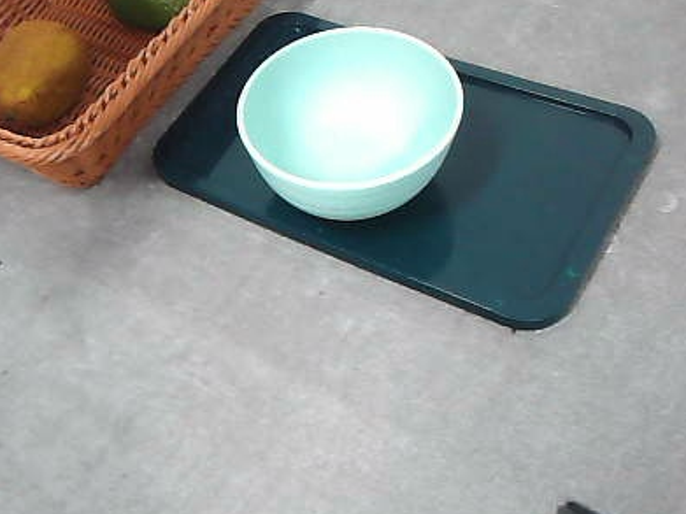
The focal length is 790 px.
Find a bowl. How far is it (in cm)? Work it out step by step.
Location: (348, 114)
Edge pixels: (259, 168), (454, 70)
Size in pixels = sqrt((454 - 259)^2 + (168 - 70)^2) = 218 px
Real size: about 12.0 cm
Distance = focal length * real size / size in pixels = 790 * 12.0 / 218 = 43.5 cm
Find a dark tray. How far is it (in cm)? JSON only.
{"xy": [504, 237], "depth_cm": 43.4}
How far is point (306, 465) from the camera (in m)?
0.386
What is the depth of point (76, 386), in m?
0.425
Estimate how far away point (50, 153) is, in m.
0.434
